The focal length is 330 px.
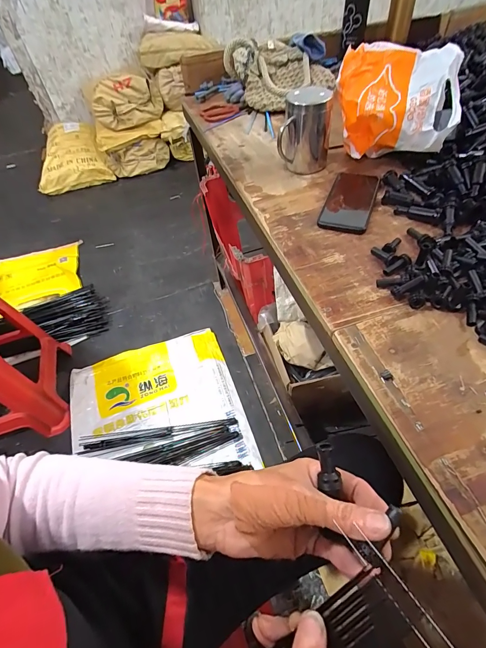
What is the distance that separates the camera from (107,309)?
55.26 inches

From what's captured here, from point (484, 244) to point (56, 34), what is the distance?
234.8cm

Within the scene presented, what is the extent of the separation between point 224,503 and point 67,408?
1.092 metres

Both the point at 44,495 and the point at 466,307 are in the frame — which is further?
the point at 466,307

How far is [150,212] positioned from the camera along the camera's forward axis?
1890 millimetres

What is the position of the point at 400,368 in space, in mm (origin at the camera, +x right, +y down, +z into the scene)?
(170, 48, 356)

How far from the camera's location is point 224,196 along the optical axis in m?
1.096

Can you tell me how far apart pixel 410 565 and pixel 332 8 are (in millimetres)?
2739

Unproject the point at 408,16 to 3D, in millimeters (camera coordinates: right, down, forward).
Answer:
(441, -819, 875)

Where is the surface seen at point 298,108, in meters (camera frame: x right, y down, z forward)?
(0.091, -0.358, 0.545)

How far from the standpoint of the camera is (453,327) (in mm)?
382

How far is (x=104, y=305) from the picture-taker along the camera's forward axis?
4.629 feet

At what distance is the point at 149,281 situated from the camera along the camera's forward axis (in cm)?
149.8

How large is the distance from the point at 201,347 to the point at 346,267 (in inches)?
34.31

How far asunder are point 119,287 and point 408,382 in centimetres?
137.7

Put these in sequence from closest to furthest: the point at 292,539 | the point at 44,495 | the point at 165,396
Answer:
the point at 292,539
the point at 44,495
the point at 165,396

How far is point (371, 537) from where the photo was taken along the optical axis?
0.212 m

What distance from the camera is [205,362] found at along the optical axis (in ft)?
3.993

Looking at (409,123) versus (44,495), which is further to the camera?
(409,123)

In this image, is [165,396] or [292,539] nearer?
[292,539]

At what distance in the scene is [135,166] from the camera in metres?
2.039

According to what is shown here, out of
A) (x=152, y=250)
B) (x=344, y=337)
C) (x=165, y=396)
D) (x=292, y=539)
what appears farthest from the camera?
(x=152, y=250)

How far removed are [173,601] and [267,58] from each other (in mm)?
1073
